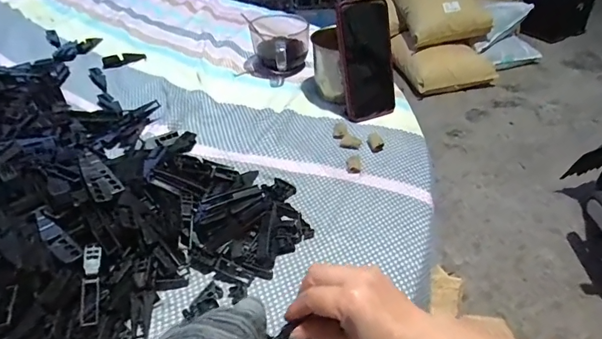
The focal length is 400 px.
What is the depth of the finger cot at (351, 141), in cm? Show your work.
Endpoints: (339, 141), (361, 141)
Real span ~ 2.9 cm
Span in the image = 361 - 339 = 22 px
Depth = focal length * real span / span in the image = 400 * 2.9 / 22 = 52.7 cm
